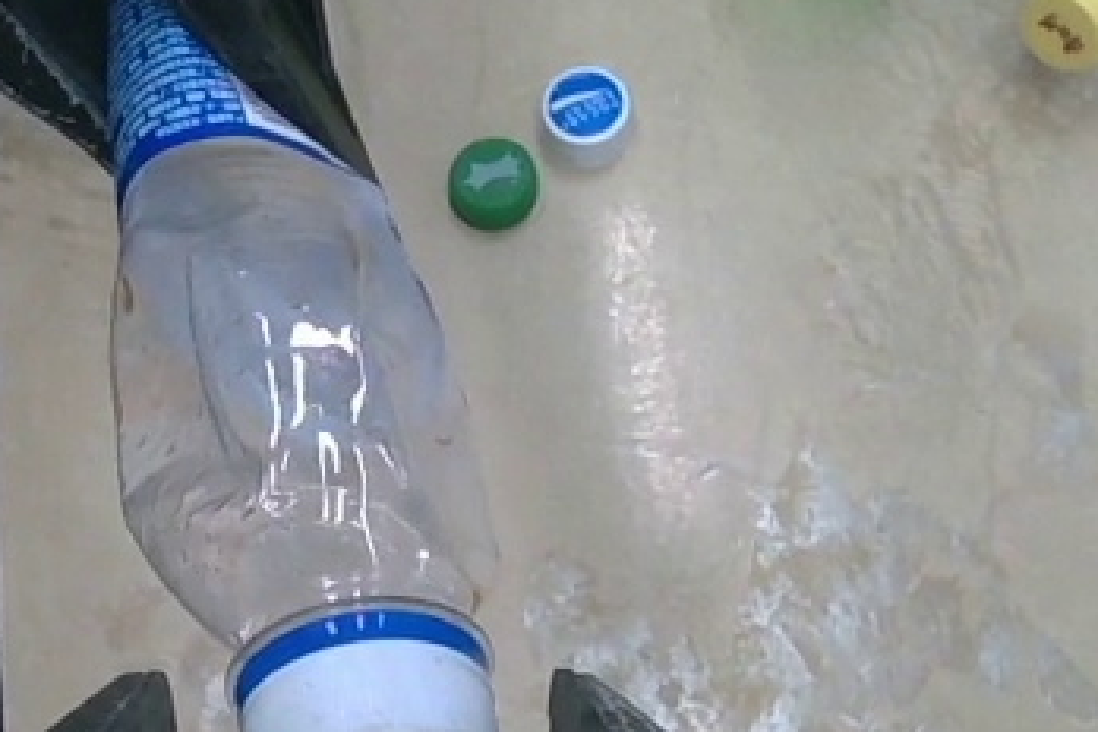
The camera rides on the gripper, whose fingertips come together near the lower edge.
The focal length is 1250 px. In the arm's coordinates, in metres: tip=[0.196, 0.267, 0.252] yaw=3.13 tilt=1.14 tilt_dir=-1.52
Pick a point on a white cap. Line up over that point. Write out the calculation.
White cap: pixel (367, 720)
Going straight down, the gripper lands at: (357, 701)
Gap right in the image ≈ 0.003 m
Gap up in the image ≈ -0.005 m
Image right, in the arm's axes = (cos(yaw), sin(yaw)) = (cos(3.13), sin(3.13)) = (-1.000, 0.012)
Image up, in the arm's axes = (-sin(yaw), cos(yaw)) = (-0.012, -1.000)
Move = gap right × image right + gap up × image up = 0.003 × (-1.000, 0.012) + (-0.005) × (-0.012, -1.000) = (-0.003, 0.005) m
New position = tip + move = (0.196, 0.267) + (-0.003, 0.005) = (0.193, 0.272) m
Length of the move = √((-0.003)² + 0.005²) = 0.006 m
Already lined up (within 0.02 m)? 0.006 < 0.02, so yes
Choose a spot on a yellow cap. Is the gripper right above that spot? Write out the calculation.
Yellow cap: pixel (1083, 11)
Going straight down, the gripper lands at: (357, 701)
Gap right in the image ≈ 0.190 m
Gap up in the image ≈ 0.228 m
Image right, in the arm's axes = (cos(yaw), sin(yaw)) = (cos(3.13), sin(3.13)) = (-1.000, 0.012)
Image up, in the arm's axes = (-sin(yaw), cos(yaw)) = (-0.012, -1.000)
Move = gap right × image right + gap up × image up = 0.190 × (-1.000, 0.012) + 0.228 × (-0.012, -1.000) = (-0.193, -0.226) m
New position = tip + move = (0.196, 0.267) + (-0.193, -0.226) = (0.003, 0.041) m
Length of the move = √((-0.193)² + (-0.226)²) = 0.297 m
Lined up (within 0.02 m)? 0.297 ≥ 0.02, so no
